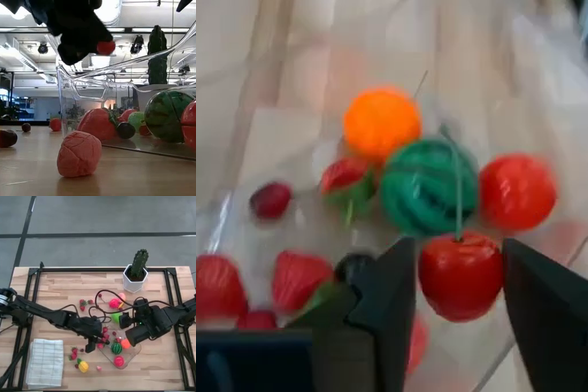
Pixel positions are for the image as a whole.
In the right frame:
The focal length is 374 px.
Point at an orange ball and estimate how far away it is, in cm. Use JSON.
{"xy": [382, 121], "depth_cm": 23.2}
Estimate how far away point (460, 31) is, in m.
0.364
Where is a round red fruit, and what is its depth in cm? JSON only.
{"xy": [517, 191], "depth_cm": 23.6}
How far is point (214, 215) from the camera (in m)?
0.213
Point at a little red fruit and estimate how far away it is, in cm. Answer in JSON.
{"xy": [459, 278], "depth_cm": 9.8}
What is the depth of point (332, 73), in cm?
28.8
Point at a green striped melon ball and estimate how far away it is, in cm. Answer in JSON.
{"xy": [425, 185], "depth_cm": 19.7}
